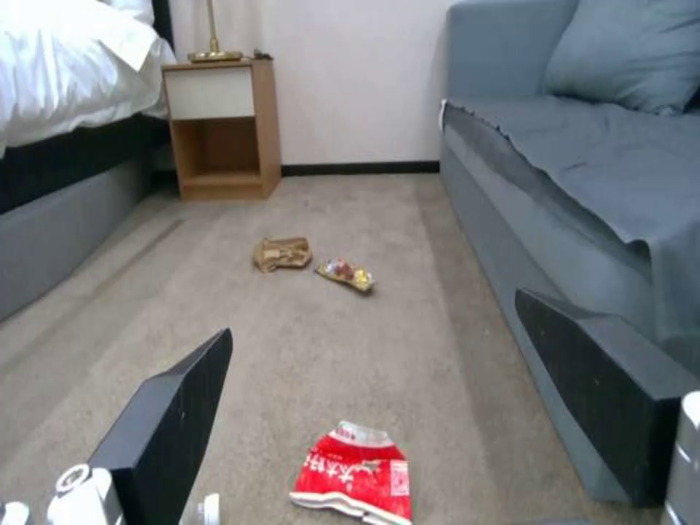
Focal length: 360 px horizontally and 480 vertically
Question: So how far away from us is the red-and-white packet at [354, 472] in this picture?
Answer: about 509 mm

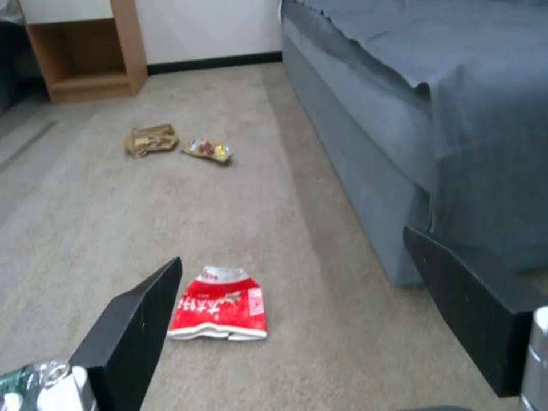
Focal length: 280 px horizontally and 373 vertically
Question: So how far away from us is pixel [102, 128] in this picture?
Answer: about 1129 mm

